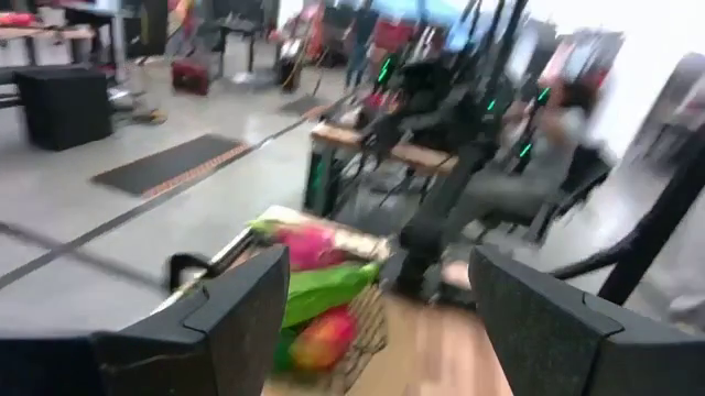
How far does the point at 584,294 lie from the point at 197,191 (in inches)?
111.91

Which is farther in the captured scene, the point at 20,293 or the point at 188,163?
the point at 188,163

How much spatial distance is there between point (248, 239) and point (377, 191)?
2058 mm

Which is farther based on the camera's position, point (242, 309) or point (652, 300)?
point (652, 300)

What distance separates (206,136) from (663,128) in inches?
200.70

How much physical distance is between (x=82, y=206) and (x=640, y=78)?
5457 mm

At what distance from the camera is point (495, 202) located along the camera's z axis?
1.81 meters

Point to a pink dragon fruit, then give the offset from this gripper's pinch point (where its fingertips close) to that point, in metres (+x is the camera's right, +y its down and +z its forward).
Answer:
(314,244), offset (-0.079, 0.056, 0.500)

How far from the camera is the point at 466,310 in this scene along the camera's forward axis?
744mm

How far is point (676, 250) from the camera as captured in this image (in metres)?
2.65

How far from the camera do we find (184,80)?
4.80 m

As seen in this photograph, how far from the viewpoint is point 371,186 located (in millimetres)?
2786

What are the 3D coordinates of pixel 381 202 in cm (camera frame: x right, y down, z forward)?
(20.7, 1.5, 274.1)

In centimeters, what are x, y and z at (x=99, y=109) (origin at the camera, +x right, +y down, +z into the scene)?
(-215.0, -77.2, 297.5)

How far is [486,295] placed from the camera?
96 mm

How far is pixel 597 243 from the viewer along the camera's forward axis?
291.5cm

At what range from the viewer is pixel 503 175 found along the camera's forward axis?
177.5 cm

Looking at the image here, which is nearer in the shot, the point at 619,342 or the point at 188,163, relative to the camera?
the point at 619,342
